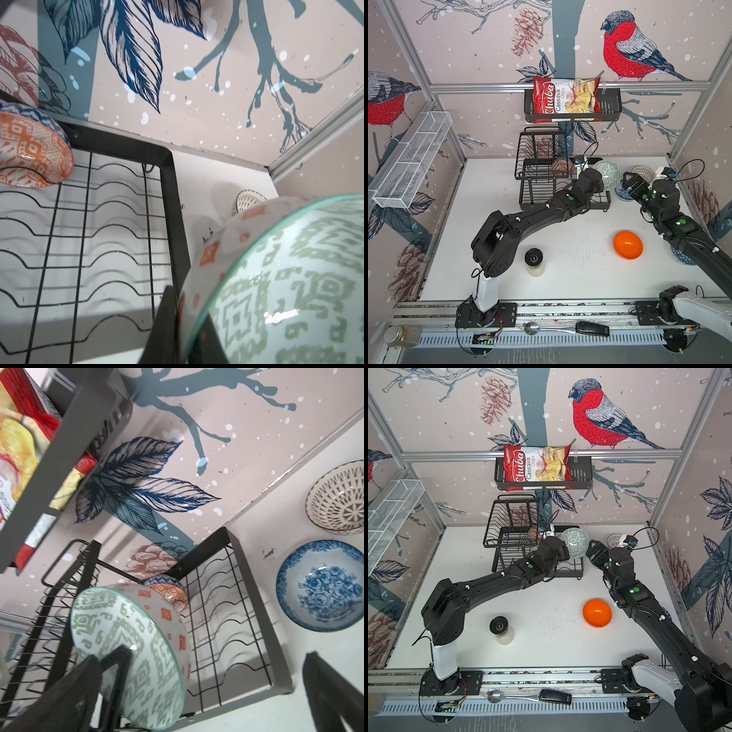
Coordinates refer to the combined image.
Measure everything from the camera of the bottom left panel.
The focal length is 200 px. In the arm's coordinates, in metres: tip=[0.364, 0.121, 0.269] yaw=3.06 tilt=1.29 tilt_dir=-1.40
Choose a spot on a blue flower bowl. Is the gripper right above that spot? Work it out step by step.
Blue flower bowl: at (326, 585)
Going straight down, the gripper lands at: (342, 709)
Offset right in the image ≈ 0.040 m (measured parallel to the ground, though from here the point appears left of the landing spot)
Offset up in the image ≈ 0.136 m
Image right, in the arm's axes = (cos(yaw), sin(yaw)) = (cos(3.06), sin(3.06)) = (-0.997, 0.082)
Image up, in the arm's axes = (-sin(yaw), cos(yaw)) = (-0.082, -0.997)
Move = offset right * image right + offset up * image up = 0.040 * (-0.997, 0.082) + 0.136 * (-0.082, -0.997) = (-0.051, -0.132) m
New position = tip + move = (0.364, 0.121) + (-0.051, -0.132) = (0.313, -0.011) m
Distance to move = sqrt((-0.051)^2 + (-0.132)^2) = 0.142 m
Lined up (within 0.02 m)? 0.142 >= 0.02, so no
